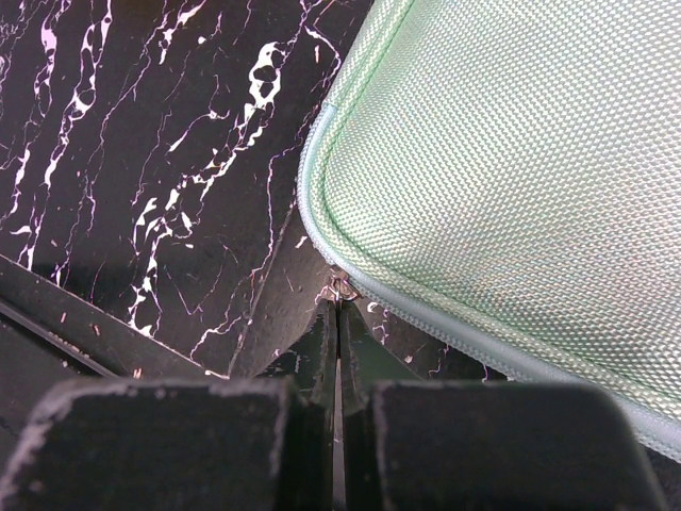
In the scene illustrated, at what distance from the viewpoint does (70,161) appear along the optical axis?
0.309 metres

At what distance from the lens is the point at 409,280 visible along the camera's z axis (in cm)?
14.1

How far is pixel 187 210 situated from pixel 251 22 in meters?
0.129

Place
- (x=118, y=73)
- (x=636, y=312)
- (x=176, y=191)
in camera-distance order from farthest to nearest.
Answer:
(x=118, y=73) > (x=176, y=191) > (x=636, y=312)

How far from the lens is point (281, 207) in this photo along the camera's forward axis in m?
0.243

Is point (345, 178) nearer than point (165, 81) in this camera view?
Yes

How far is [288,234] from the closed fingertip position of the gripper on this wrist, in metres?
0.101

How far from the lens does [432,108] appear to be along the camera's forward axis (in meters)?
0.140

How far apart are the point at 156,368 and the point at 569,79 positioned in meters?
0.261

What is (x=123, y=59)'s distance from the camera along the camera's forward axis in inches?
11.99

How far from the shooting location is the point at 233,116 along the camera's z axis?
263 mm

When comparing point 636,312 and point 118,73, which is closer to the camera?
point 636,312

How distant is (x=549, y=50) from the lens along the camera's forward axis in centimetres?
13.5

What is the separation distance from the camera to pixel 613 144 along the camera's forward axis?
0.431ft

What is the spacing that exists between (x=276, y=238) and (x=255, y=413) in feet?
0.697

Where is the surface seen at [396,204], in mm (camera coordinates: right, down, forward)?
(18, -19, 142)

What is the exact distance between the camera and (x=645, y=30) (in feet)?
0.436

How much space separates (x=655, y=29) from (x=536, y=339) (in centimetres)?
10.7

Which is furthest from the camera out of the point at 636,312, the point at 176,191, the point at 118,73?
the point at 118,73

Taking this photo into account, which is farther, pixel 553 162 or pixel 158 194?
pixel 158 194

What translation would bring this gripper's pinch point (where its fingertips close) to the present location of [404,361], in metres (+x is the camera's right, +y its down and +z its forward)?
(0.032, 0.031, 0.059)

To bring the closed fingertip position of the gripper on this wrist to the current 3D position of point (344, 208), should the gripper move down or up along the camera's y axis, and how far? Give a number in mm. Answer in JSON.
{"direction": "up", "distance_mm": 38}

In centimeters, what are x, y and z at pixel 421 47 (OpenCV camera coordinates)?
(2.7, -7.4, 14.5)

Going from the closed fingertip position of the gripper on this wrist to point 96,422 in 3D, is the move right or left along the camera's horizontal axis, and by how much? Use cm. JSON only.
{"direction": "left", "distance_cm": 1.8}

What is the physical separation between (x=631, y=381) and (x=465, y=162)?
0.271 ft

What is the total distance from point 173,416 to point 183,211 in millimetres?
255

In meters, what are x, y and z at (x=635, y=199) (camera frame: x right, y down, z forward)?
(0.092, -0.019, 0.130)
